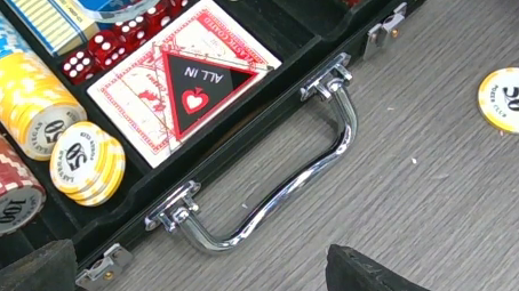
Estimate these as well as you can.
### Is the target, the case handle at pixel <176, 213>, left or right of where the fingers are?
Left!

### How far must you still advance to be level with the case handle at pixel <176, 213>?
6.6 centimetres in the pointing direction.

